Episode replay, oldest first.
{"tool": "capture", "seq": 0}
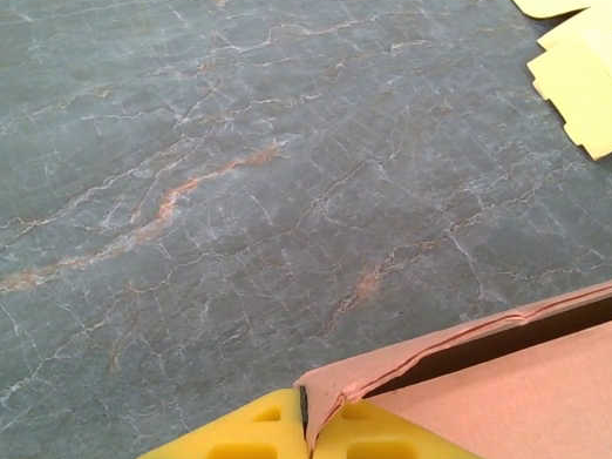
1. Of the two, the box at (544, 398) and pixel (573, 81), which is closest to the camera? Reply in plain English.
The box at (544, 398).
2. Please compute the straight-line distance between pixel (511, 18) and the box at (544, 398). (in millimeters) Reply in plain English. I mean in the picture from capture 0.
I get 395mm.
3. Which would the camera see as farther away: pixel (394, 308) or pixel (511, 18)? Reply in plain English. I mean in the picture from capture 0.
Pixel (511, 18) is further away.
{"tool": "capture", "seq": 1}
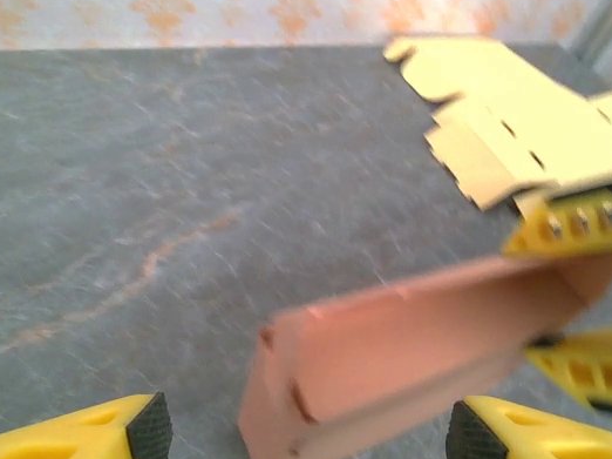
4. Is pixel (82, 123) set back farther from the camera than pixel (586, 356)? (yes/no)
Yes.
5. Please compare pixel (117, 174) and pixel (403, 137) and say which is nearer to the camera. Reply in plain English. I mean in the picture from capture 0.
That's pixel (117, 174).
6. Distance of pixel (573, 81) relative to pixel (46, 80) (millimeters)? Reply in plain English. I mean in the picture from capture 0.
Estimated: 358mm.
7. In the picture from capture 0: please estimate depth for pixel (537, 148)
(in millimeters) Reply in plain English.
Estimated at 314mm.
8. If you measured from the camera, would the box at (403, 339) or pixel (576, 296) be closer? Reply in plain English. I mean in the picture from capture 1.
I'd say the box at (403, 339).
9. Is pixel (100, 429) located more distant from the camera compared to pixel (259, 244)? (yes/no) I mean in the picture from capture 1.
No.
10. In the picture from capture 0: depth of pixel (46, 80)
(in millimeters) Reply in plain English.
Roughly 288mm from the viewpoint.
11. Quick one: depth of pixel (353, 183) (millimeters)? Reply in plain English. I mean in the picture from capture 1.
It's roughly 396mm from the lens.
